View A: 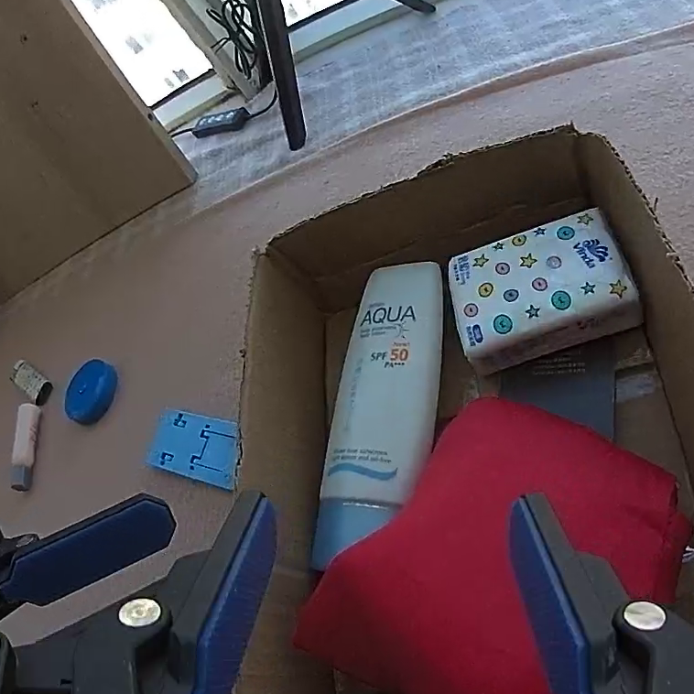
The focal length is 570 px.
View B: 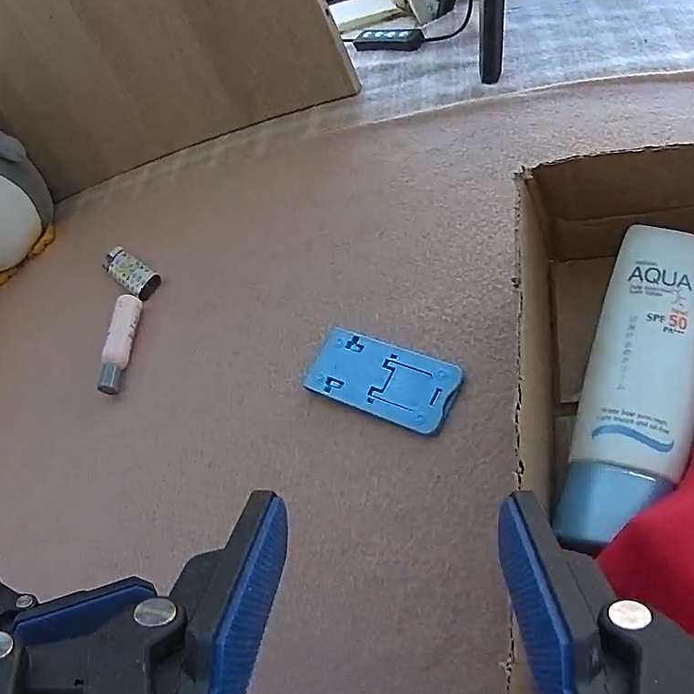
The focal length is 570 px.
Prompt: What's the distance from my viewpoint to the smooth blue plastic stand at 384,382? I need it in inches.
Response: 11

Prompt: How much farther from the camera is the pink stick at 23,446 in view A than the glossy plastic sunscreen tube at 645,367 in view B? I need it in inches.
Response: 7

